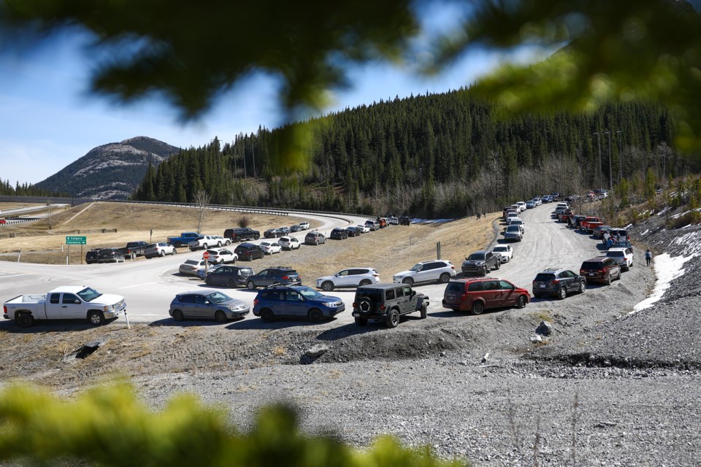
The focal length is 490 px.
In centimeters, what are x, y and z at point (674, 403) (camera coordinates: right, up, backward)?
(752, -394, -1142)

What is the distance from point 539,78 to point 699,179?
37.0m

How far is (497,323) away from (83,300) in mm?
19377

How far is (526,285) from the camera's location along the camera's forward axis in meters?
30.2

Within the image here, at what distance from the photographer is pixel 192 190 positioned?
8547 millimetres

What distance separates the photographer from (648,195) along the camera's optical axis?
59531 millimetres

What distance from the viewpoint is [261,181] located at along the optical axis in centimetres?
317

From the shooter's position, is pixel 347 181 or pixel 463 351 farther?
pixel 463 351

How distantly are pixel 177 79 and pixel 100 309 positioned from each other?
990 inches

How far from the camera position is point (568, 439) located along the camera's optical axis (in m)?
9.55

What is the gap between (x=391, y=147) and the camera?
1691 centimetres

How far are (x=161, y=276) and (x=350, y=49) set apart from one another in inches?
1528

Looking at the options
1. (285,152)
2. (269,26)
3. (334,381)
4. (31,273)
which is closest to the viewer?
(269,26)

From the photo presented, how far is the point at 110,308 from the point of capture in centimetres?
2367

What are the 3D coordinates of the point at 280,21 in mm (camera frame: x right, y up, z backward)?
(-198, 603, -1398)

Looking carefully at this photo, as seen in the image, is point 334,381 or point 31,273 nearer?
point 334,381

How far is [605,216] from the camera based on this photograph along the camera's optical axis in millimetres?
63375

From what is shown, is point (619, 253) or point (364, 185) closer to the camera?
point (364, 185)

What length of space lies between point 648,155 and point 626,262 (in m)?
37.7

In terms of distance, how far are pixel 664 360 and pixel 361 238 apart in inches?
2040

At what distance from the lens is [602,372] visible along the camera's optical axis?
15.1 meters

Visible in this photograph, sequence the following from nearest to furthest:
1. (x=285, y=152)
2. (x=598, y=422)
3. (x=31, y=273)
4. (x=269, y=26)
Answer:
(x=269, y=26)
(x=285, y=152)
(x=598, y=422)
(x=31, y=273)

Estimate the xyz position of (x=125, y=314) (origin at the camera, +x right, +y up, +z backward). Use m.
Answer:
(-10.62, -3.82, -23.28)
